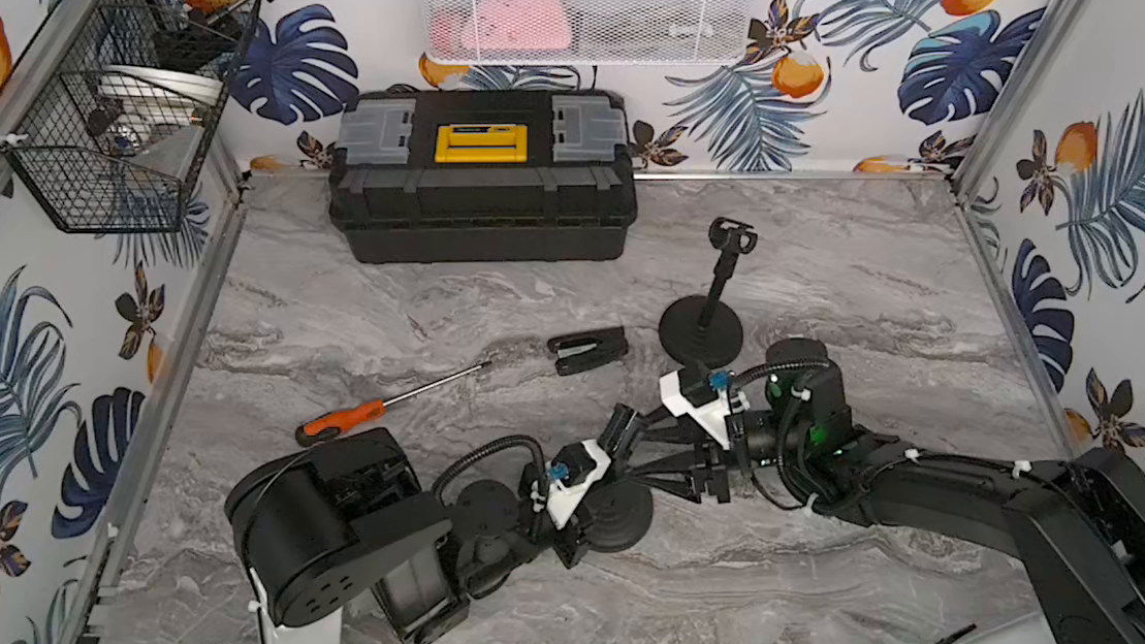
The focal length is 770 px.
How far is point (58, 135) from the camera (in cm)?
78.5
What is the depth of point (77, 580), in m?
0.890
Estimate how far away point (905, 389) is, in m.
1.006
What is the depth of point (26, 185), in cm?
74.9
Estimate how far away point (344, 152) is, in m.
1.021
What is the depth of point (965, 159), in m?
1.224
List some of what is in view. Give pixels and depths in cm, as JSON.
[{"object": "black stand pole with clip", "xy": [734, 238], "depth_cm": 89.1}, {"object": "pink triangular object", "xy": [521, 8], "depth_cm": 91.4}, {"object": "black plastic toolbox", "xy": [418, 174], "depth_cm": 99.9}, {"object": "orange handled screwdriver", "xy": [325, 422], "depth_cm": 93.9}, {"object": "black wire basket", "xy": [106, 126], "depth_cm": 84.8}]
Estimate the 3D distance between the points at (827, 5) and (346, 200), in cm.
69.1
